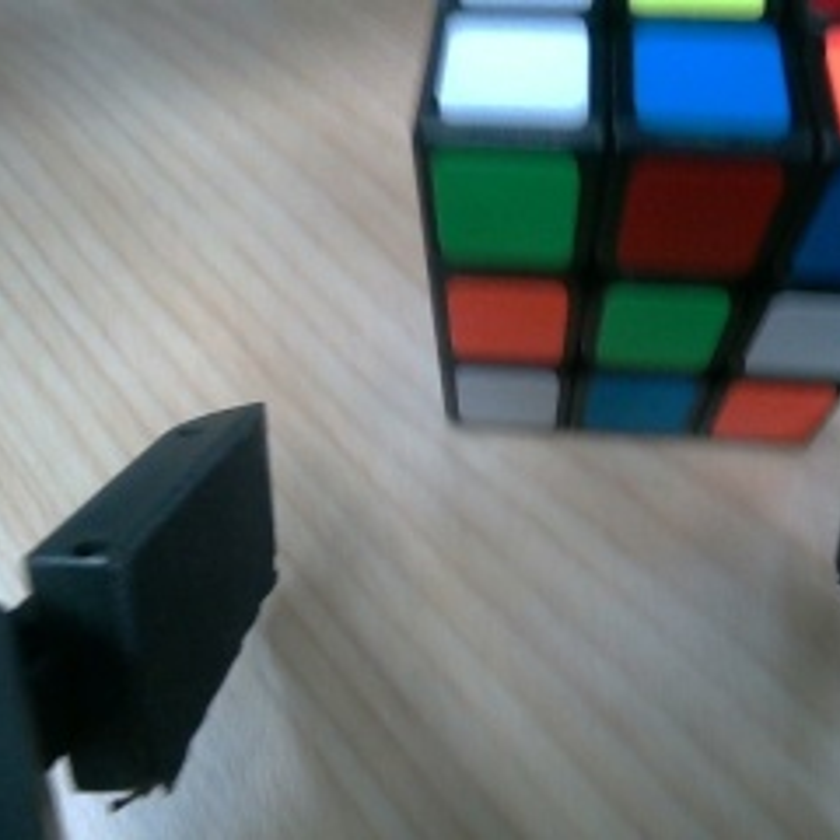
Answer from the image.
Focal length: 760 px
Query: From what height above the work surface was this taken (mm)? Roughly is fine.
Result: 103
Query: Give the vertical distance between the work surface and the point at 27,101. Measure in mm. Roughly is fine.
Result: 0
